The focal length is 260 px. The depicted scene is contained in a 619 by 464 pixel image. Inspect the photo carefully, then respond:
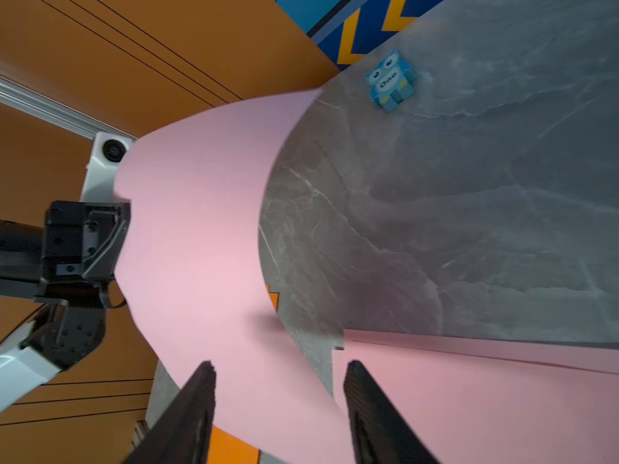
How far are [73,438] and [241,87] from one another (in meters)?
0.894

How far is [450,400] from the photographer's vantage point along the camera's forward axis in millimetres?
233

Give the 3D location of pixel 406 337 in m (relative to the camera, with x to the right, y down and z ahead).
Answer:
(0.092, 0.096, 0.269)

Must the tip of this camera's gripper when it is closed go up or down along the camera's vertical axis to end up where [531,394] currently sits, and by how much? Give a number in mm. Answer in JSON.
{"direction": "down", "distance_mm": 57}

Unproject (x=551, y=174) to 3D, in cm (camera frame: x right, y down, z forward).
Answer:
(18.9, -4.3, 22.9)

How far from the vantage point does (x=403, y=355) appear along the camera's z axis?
0.874 ft

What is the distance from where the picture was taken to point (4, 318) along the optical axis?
0.529 meters

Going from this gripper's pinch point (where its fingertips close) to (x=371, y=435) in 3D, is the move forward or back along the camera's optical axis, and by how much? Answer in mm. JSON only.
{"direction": "back", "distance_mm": 21}

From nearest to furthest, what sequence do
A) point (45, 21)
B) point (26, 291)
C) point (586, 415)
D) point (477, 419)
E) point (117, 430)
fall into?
point (586, 415) < point (477, 419) < point (26, 291) < point (45, 21) < point (117, 430)

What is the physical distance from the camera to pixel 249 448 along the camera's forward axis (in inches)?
14.77

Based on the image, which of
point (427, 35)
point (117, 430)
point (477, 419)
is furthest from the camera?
point (117, 430)

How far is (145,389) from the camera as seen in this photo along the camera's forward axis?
2.373 feet

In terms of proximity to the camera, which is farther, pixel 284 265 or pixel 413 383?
pixel 284 265

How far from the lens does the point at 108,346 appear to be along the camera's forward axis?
2.177 ft

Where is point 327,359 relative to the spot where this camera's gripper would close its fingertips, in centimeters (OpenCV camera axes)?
(3.0, 9.6, 22.8)

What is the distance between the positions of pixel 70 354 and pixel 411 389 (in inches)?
14.53

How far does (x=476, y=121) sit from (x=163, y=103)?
2.059 feet

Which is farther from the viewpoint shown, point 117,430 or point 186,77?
point 117,430

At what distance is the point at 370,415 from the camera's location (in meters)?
0.075

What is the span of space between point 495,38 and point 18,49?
0.820 metres

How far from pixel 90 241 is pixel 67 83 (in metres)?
0.585

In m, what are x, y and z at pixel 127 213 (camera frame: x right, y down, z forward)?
(-0.144, -0.014, 0.190)

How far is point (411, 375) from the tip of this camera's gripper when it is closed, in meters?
0.206

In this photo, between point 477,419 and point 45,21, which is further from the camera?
point 45,21

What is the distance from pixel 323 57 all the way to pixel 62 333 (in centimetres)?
52.3

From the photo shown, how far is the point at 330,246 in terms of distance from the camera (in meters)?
0.366

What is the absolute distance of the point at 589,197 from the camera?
0.211m
